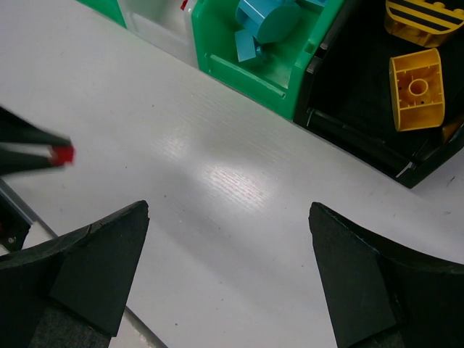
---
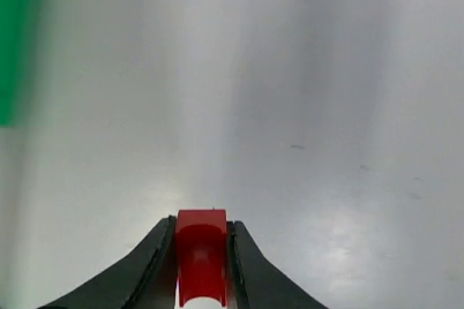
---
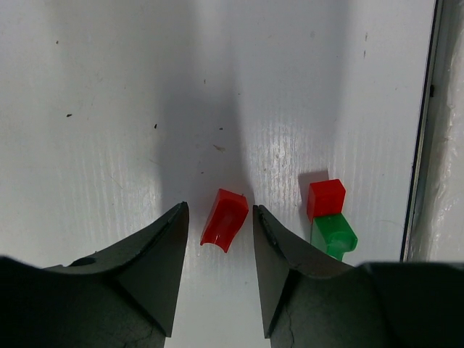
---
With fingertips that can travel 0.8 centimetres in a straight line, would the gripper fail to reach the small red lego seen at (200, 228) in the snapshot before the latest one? yes
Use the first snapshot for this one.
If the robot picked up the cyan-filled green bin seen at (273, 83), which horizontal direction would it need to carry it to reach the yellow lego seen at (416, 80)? right
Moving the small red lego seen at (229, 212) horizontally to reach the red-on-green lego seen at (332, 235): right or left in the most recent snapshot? right
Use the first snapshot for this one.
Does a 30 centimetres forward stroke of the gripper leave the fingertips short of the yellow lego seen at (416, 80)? no
